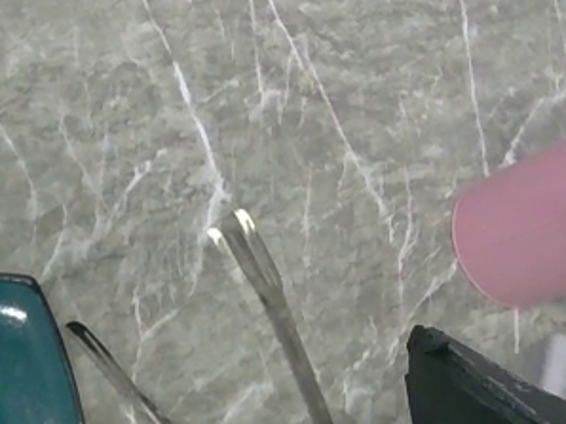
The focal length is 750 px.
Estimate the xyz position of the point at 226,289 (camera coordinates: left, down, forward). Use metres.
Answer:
(0.036, 0.050, 0.477)

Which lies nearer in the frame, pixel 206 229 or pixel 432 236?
pixel 206 229

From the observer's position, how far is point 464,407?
115mm

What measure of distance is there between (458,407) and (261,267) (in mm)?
377

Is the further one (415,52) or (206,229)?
(415,52)

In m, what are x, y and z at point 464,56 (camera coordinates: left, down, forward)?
(-0.150, -0.129, 0.642)

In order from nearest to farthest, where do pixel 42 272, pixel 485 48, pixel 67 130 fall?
pixel 42 272, pixel 67 130, pixel 485 48

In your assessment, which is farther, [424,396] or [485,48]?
[485,48]

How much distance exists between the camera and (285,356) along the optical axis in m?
0.48

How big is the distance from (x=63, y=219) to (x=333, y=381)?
20.3cm

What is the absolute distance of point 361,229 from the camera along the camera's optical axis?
21.24 inches

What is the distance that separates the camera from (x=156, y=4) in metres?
0.52

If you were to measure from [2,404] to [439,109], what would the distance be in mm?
402

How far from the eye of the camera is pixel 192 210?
1.584 ft

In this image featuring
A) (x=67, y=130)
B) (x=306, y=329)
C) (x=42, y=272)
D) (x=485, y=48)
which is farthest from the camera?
(x=485, y=48)

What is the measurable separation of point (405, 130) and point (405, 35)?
86 mm

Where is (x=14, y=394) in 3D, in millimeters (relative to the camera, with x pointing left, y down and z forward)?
(144, 97, 383)

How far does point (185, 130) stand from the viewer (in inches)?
19.65

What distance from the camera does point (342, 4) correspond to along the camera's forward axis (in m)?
0.60

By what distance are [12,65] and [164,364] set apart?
0.683 feet

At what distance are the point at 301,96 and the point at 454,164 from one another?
0.14 metres

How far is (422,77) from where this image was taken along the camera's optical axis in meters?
0.61

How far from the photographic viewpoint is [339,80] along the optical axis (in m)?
0.57
